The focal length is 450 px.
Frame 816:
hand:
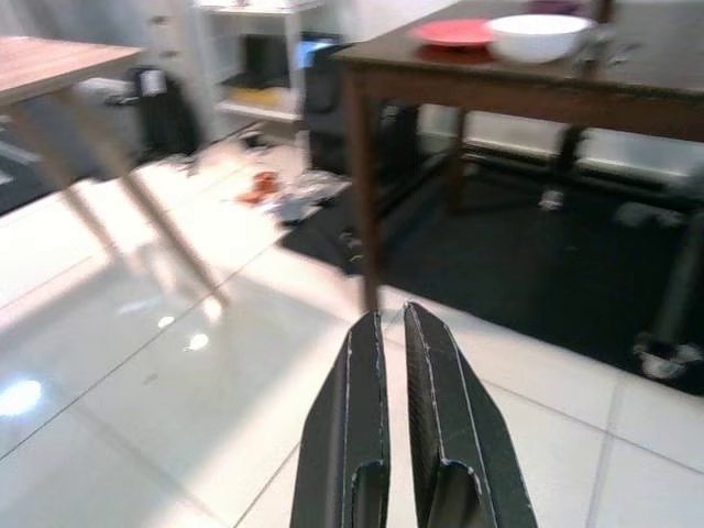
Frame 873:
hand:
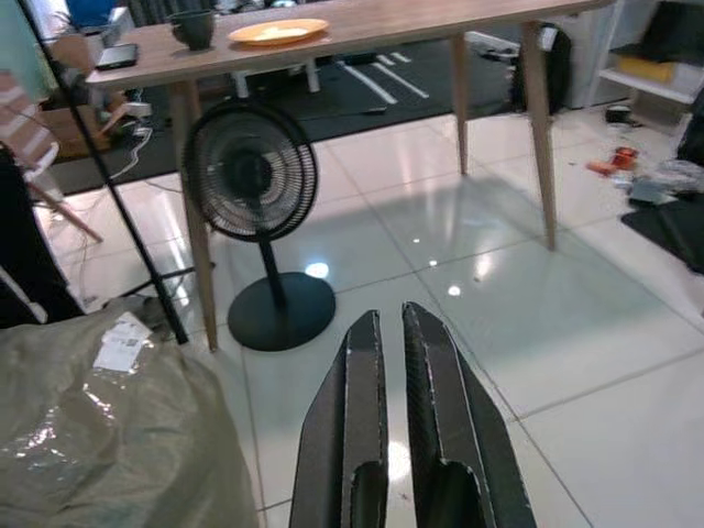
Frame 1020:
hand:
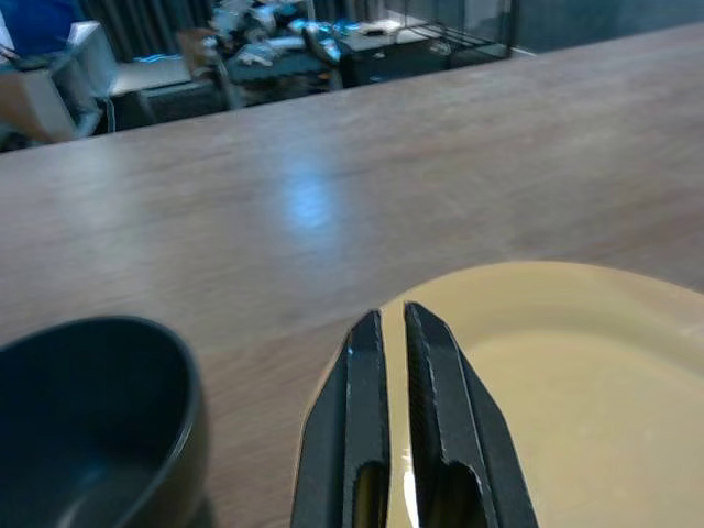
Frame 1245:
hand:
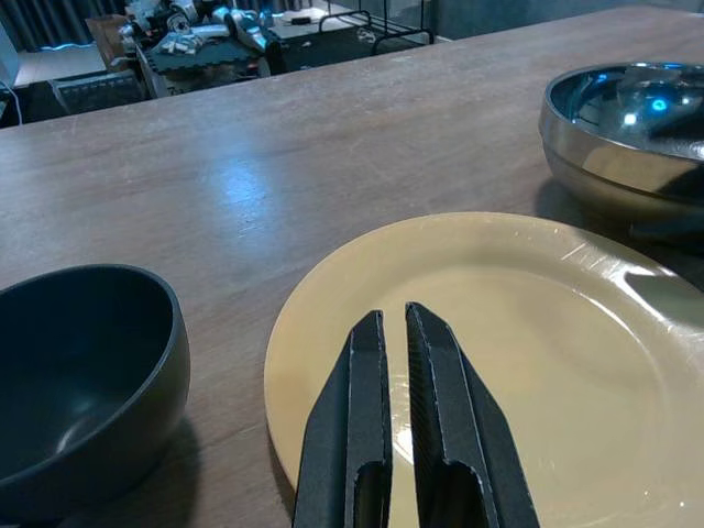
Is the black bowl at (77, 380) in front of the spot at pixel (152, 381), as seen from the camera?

no

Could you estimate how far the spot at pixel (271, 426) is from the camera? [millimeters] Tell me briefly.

Looks like 176 mm.

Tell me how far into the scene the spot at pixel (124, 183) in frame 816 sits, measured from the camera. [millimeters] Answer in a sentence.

The camera is 975 mm from the spot at pixel (124, 183) in frame 816.

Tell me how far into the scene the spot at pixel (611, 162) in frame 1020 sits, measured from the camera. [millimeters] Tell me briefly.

Maybe 350 mm.

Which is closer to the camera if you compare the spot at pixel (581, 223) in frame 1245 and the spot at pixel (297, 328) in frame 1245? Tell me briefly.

Closer: the spot at pixel (297, 328) in frame 1245

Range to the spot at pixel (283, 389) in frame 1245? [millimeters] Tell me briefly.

Around 188 mm.

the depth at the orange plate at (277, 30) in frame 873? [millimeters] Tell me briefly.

890 mm or so.

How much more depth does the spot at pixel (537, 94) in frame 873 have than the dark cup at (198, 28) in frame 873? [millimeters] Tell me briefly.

Around 202 mm deeper.

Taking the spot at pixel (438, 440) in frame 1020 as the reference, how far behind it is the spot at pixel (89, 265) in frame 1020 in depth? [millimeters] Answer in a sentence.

The spot at pixel (89, 265) in frame 1020 sits 229 mm further back.

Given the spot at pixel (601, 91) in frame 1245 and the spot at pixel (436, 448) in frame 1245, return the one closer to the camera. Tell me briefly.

The spot at pixel (436, 448) in frame 1245 is in front.

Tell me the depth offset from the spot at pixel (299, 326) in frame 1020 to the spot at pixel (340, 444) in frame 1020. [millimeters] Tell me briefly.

Around -162 mm, I think.

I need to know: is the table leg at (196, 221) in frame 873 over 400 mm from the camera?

yes

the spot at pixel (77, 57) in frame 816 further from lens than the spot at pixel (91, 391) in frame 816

no

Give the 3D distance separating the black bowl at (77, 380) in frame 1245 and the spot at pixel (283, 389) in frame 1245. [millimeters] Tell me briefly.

Roughly 89 mm in a straight line.

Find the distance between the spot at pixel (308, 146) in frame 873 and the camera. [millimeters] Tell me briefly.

Around 996 mm.

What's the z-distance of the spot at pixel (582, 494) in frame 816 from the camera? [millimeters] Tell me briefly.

It's about 774 mm away.

